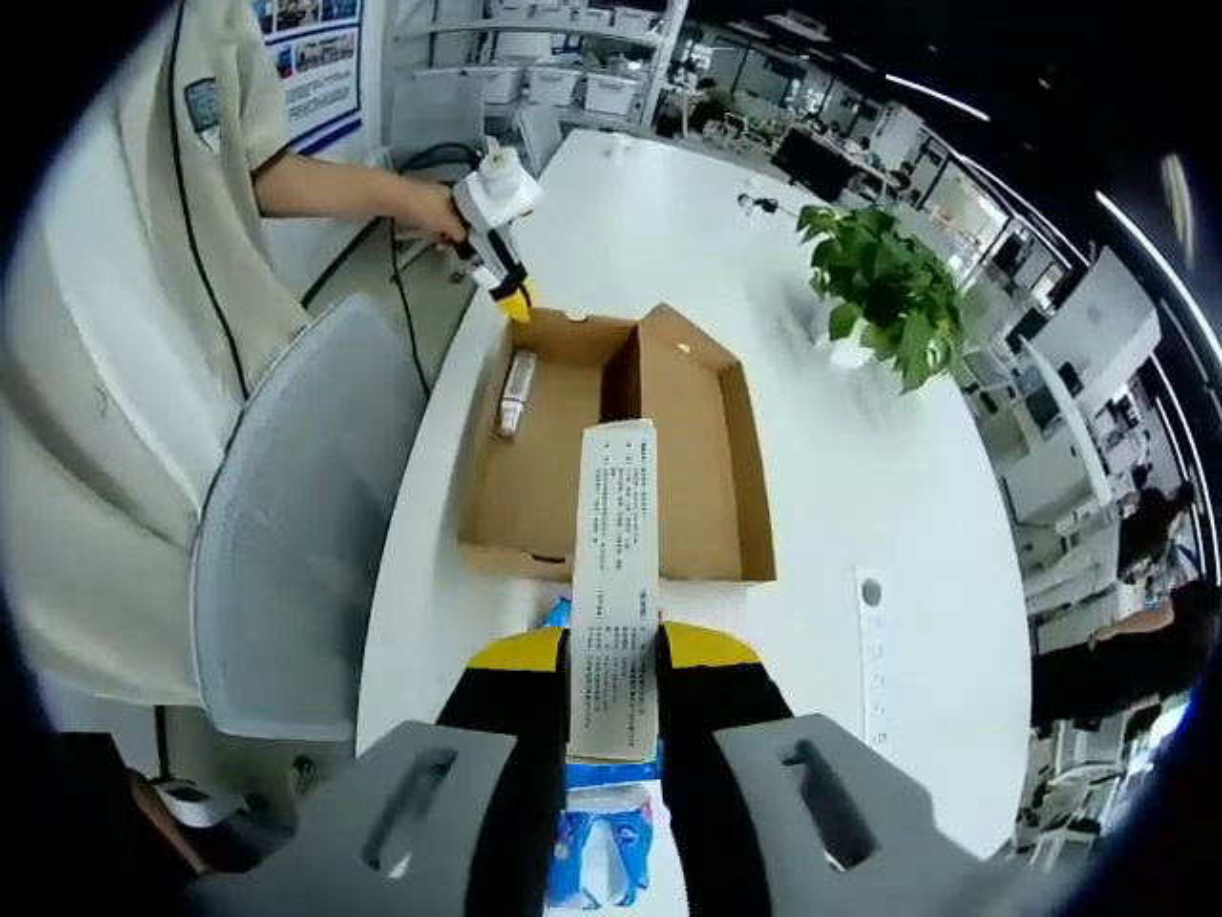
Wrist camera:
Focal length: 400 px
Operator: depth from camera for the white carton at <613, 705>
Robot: 101mm
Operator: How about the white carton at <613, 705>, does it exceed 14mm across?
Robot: yep
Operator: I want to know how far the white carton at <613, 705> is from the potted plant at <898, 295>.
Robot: 654mm
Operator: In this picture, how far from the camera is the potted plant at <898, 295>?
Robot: 470mm
